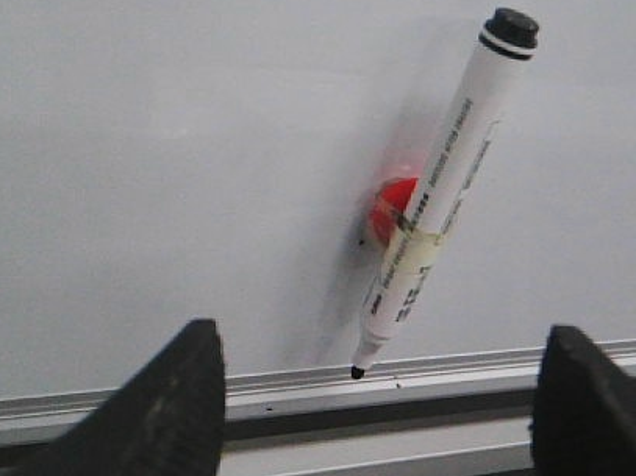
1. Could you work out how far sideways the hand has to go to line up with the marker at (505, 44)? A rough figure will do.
Roughly 3 cm right for the marker.
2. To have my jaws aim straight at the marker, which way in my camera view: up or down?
Up.
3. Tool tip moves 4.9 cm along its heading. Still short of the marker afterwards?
Yes.
